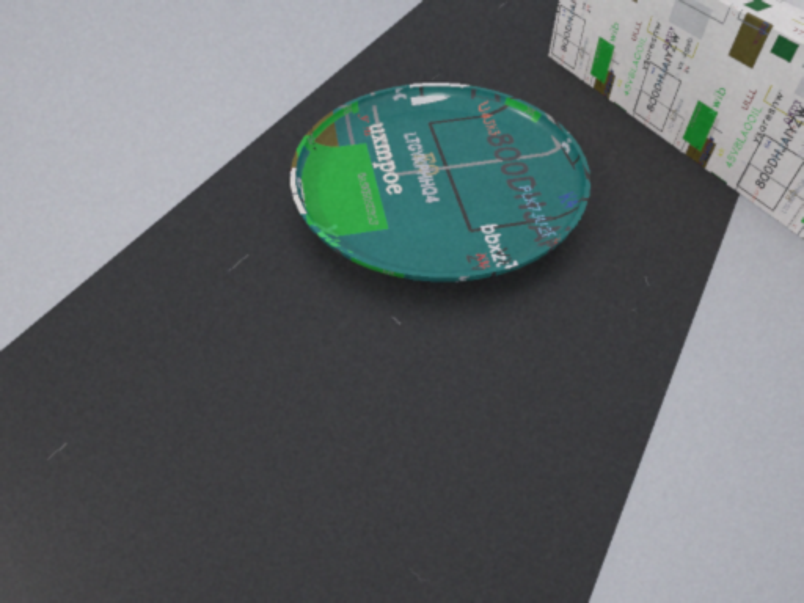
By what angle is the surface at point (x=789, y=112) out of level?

90 degrees

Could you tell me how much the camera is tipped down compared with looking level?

51 degrees

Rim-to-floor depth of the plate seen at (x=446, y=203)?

0.3 inches

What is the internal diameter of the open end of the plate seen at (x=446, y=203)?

5.1 inches

